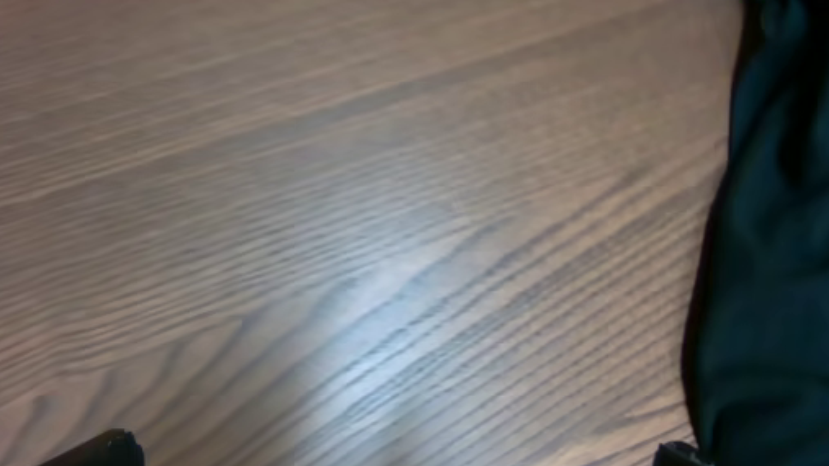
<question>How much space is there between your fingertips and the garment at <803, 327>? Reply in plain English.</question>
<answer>11.7 inches from the fingertips.</answer>
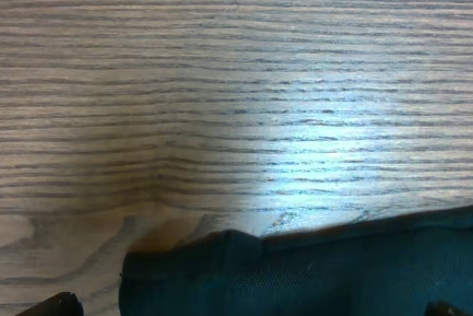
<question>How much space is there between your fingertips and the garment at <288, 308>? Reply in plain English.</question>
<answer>2.1 inches from the fingertips.</answer>
